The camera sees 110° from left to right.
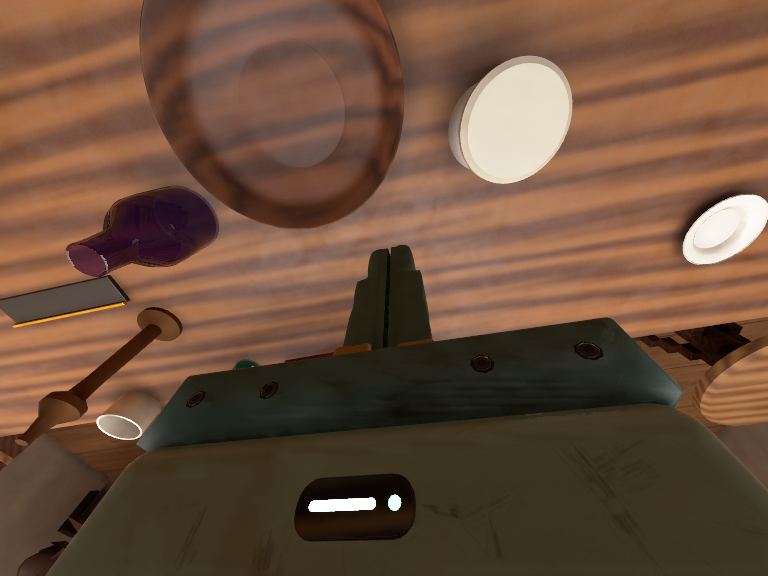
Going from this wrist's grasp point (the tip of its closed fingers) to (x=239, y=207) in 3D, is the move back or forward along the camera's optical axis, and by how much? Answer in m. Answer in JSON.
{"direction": "forward", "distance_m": 0.179}

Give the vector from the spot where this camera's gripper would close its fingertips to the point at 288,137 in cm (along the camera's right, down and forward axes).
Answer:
(-12.3, -17.2, 18.1)

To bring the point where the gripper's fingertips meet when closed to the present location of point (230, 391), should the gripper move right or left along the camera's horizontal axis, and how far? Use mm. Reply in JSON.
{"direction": "left", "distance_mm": 44}

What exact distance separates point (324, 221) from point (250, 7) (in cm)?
21.7

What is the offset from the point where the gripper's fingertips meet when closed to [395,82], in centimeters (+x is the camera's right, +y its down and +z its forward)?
(0.6, -19.4, 12.1)

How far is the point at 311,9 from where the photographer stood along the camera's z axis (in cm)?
26.9

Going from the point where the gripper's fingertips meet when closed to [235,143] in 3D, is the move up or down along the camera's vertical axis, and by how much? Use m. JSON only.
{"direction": "up", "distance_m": 0.163}

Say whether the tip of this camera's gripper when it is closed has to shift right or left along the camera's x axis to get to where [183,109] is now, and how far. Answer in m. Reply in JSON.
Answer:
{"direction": "left", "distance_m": 0.227}

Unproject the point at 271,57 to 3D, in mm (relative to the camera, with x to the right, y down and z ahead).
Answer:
(-123, -253, 295)

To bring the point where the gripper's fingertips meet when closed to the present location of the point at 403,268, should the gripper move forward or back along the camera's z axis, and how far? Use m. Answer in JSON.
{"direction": "back", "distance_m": 0.028}

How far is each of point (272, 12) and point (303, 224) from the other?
210 millimetres

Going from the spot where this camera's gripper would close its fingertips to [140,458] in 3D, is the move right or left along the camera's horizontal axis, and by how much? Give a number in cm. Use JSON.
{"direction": "left", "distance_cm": 5.8}

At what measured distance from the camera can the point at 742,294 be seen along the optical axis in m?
0.455

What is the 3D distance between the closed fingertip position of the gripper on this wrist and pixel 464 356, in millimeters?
97

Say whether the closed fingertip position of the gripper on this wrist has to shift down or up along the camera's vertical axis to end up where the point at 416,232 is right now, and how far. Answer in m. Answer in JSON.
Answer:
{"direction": "up", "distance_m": 0.068}

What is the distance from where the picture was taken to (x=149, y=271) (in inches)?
16.96

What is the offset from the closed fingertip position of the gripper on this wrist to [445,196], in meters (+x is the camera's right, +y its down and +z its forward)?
(0.080, -0.113, 0.223)

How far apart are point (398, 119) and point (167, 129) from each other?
24.8cm

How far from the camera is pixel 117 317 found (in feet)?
1.559

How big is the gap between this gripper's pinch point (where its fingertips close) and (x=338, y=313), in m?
0.336
